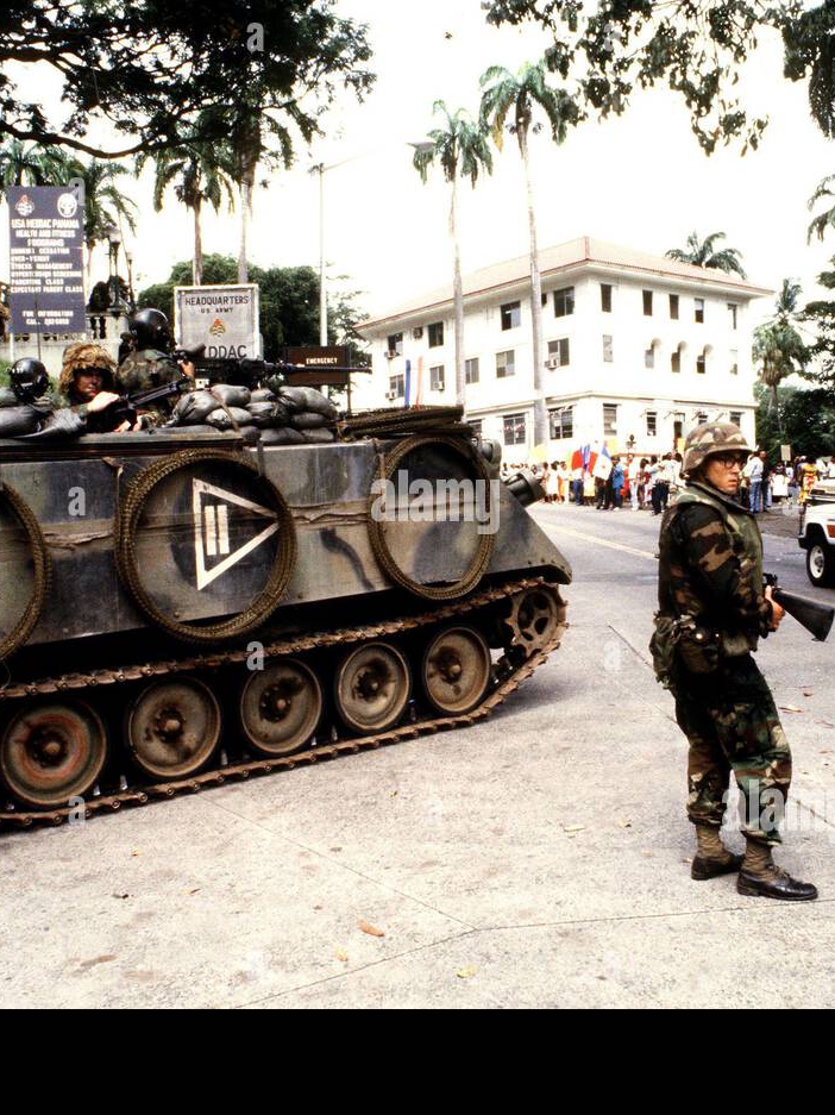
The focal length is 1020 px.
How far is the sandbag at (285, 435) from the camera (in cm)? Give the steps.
Endpoints: (260, 437), (302, 434)
Actual span ≈ 30.5 cm
Span in the image = √((302 − 260)² + (437 − 434)²) = 42 px
Depth = focal length × actual span ÷ span in the image = 1020 × 30.5 ÷ 42 = 740.7 cm
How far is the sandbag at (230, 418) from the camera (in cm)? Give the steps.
Endpoints: (206, 419), (254, 418)
Actual span ≈ 33.2 cm
Span in the image = √((254 − 206)² + (419 − 418)²) = 48 px
Depth = focal length × actual span ÷ span in the image = 1020 × 33.2 ÷ 48 = 705.5 cm
